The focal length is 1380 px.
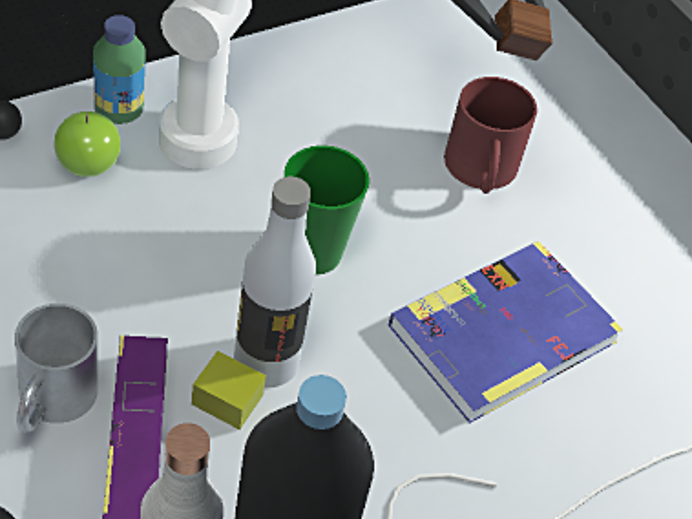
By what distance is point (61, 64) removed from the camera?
250.6 centimetres

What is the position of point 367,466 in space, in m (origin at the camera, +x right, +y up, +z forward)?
(0.014, -0.137, 0.918)

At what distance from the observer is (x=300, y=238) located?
1.11 metres

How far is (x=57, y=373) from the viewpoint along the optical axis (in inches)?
44.41

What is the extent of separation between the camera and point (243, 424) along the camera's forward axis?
1210mm

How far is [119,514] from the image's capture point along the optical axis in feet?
3.62

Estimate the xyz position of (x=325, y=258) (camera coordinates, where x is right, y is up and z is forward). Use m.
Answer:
(-0.019, 0.001, 1.305)

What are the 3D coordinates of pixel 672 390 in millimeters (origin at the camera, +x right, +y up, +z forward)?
(301, -120, 1296)

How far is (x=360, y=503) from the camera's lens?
0.92 metres

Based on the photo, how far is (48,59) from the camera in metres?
2.51

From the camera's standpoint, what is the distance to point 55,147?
1.34m

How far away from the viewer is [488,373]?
49.39 inches
